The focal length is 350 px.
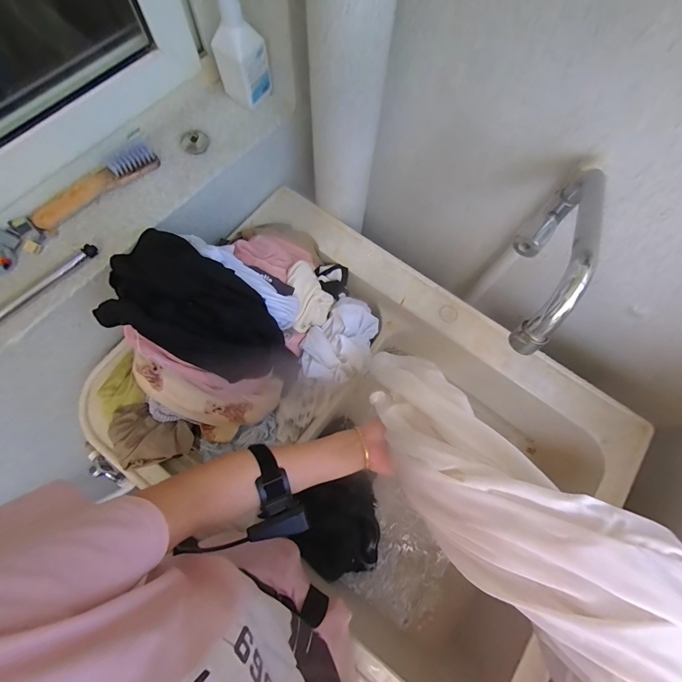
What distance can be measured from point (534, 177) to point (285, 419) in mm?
560

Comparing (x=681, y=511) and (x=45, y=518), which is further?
(x=681, y=511)

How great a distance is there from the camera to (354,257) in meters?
0.693

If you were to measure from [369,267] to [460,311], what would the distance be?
0.195 meters

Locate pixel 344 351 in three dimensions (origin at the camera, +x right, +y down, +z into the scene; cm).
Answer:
(0.6, 1.9, 62.3)

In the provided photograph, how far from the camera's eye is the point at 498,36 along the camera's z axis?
426 mm

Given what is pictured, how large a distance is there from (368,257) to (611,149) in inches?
15.37

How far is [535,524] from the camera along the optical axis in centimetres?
27.8

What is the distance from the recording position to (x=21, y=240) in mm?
508

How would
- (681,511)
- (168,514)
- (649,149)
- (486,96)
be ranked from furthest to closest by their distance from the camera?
(681,511) > (486,96) > (649,149) > (168,514)

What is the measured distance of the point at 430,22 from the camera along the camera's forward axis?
1.515 ft

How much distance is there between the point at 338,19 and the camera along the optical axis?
15.68 inches

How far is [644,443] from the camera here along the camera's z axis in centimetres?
59.3

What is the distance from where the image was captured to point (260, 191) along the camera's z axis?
70.6 centimetres

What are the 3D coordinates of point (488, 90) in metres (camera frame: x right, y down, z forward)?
(0.202, -0.343, 0.478)

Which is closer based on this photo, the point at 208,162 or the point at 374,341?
the point at 208,162

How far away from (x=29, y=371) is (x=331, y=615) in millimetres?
537

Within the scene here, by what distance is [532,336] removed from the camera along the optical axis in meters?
0.271

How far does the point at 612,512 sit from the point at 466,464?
0.112 meters

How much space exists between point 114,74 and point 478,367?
0.810 meters

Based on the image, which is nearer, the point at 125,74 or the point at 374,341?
the point at 125,74

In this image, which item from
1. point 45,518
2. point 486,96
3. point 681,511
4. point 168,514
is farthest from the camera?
point 681,511

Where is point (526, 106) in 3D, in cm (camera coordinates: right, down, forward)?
(24.5, -31.0, 45.9)
